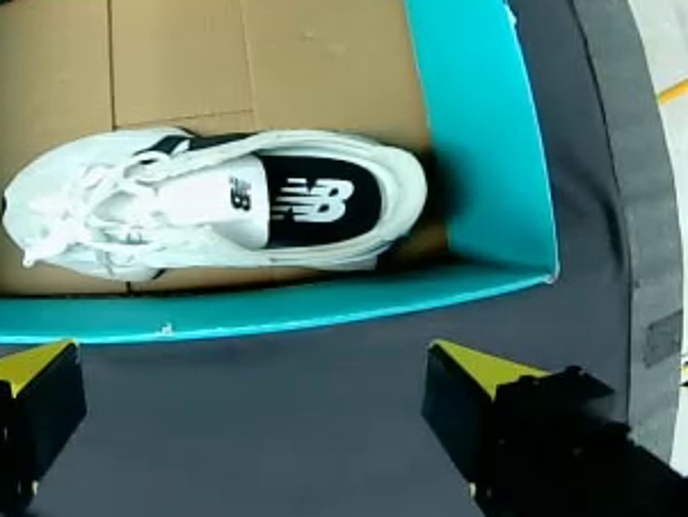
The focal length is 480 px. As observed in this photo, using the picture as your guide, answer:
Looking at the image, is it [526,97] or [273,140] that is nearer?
[526,97]

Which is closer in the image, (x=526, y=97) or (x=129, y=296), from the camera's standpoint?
(x=526, y=97)

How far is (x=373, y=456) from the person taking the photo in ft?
1.275

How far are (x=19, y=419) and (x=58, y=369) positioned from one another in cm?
1.9

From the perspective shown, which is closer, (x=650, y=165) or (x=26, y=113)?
(x=26, y=113)

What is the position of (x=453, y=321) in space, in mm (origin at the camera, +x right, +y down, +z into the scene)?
(92, 54, 394)

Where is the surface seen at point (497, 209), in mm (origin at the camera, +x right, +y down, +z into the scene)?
(98, -28, 295)

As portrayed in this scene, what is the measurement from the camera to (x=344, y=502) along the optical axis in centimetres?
38.7

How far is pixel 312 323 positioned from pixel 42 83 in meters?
0.309

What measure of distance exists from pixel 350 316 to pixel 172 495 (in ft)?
0.891

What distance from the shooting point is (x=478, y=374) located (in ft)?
0.315

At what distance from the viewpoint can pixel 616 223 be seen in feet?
1.383

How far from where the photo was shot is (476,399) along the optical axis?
91 millimetres

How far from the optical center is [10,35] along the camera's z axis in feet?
1.023

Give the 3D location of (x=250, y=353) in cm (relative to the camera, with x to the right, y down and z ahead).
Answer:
(-7.1, 7.6, 36.8)

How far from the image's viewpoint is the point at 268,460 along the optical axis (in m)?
0.374

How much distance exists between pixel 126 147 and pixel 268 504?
0.313 m

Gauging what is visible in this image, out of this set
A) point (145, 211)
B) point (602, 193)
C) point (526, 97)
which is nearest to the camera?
point (526, 97)

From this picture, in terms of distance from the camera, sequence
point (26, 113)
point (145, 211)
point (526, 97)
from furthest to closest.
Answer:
point (26, 113)
point (145, 211)
point (526, 97)

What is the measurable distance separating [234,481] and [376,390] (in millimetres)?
141

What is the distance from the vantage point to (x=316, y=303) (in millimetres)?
259

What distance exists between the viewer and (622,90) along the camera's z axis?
0.423 metres

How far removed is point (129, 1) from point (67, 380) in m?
0.360
